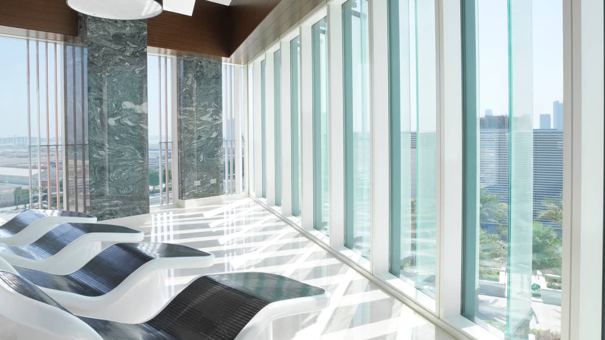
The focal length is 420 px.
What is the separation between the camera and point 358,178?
4994 millimetres

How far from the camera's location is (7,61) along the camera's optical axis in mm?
6301

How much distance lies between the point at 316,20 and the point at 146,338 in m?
4.97

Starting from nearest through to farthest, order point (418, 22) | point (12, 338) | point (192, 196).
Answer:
1. point (12, 338)
2. point (418, 22)
3. point (192, 196)

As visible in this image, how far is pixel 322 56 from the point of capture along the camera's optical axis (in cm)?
591

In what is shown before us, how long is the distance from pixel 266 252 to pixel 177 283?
143 cm

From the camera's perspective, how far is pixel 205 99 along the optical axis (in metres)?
8.80

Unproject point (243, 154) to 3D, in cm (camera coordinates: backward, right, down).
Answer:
(-981, -139, -36)

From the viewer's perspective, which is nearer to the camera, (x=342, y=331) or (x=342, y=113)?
(x=342, y=331)

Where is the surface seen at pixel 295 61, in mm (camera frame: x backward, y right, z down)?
(-7018, -121, -1797)

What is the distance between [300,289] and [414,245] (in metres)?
1.90

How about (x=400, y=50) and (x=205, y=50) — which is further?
(x=205, y=50)

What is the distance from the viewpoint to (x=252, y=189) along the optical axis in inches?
381

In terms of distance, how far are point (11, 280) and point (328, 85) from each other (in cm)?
411

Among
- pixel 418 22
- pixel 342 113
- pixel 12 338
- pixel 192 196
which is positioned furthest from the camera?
pixel 192 196

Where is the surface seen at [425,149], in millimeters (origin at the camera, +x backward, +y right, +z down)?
(-3702, 1055, -179)

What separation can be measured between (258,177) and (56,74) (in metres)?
4.33

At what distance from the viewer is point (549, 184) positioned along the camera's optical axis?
260cm

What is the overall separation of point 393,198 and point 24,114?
19.1 feet

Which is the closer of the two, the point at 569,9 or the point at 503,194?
the point at 569,9

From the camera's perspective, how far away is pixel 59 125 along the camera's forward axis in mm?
6696

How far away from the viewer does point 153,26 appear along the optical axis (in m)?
7.44

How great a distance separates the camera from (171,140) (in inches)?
340
